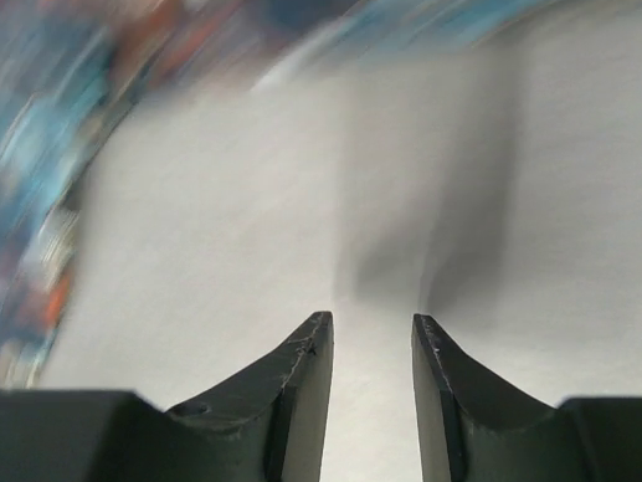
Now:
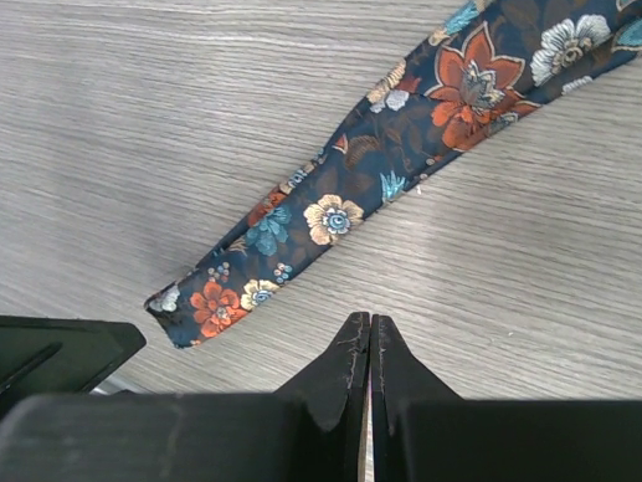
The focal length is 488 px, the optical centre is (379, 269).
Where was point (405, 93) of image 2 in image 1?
moved
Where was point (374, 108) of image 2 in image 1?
moved
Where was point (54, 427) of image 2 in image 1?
on the gripper
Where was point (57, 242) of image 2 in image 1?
out of view
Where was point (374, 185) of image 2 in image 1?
moved
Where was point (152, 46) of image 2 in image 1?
out of view
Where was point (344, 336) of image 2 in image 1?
on the gripper
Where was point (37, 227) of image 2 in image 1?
out of view
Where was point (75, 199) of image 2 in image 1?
out of view
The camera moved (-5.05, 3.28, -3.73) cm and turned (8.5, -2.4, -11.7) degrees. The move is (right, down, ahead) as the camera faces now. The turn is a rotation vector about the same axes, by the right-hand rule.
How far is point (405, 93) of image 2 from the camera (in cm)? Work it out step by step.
Same point in image 1: it moved, so can't triangulate
Estimated depth ≈ 17.4 cm
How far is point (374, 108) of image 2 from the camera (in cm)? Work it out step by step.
Same point in image 1: it moved, so can't triangulate
Estimated depth ≈ 18.2 cm
